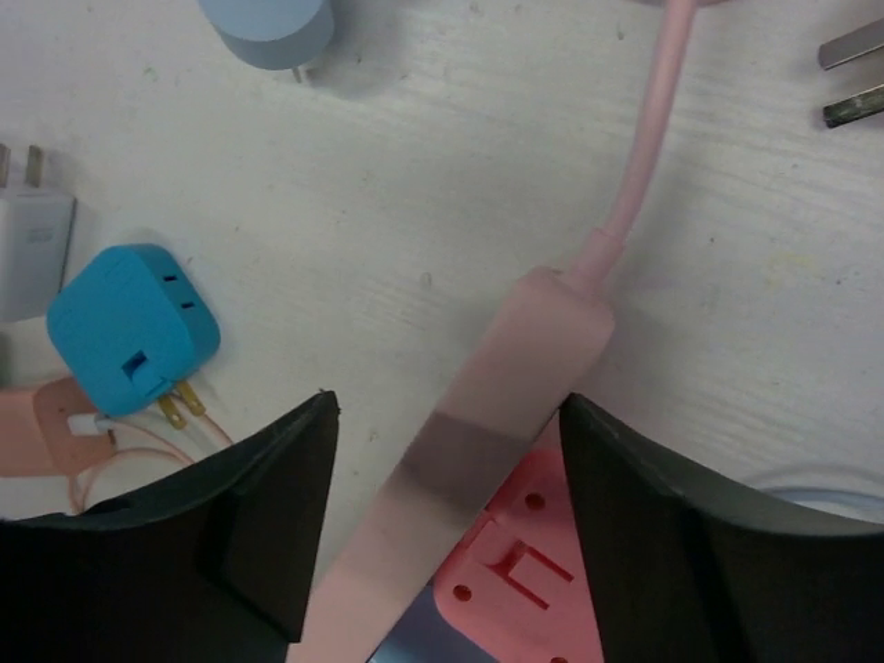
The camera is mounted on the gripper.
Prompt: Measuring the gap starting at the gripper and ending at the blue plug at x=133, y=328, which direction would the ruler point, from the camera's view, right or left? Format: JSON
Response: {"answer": "left"}

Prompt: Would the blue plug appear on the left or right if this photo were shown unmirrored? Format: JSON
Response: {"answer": "left"}

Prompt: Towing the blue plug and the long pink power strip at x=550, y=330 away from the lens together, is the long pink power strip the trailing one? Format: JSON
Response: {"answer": "yes"}

